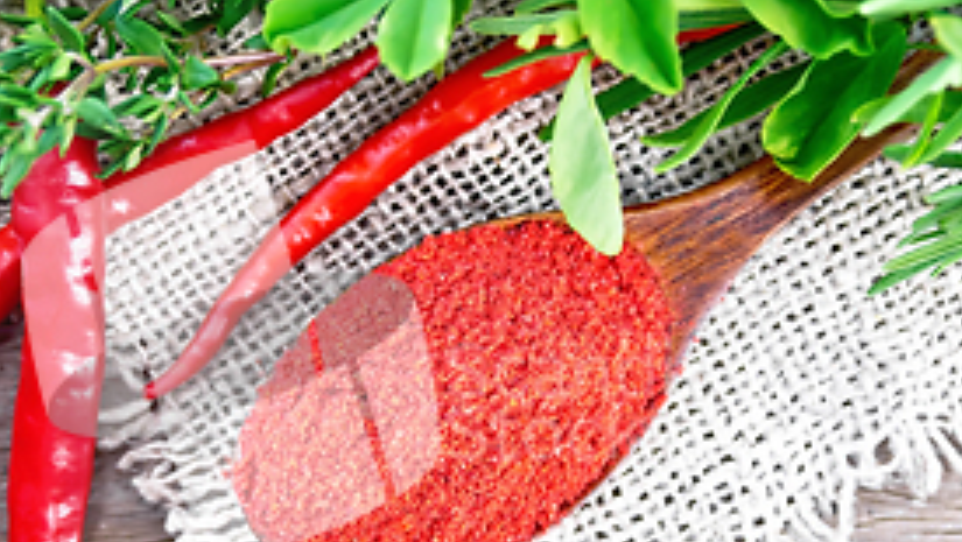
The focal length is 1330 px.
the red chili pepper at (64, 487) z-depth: 0.213 meters.
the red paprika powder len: 0.073 meters.
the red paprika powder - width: 0.048 meters.
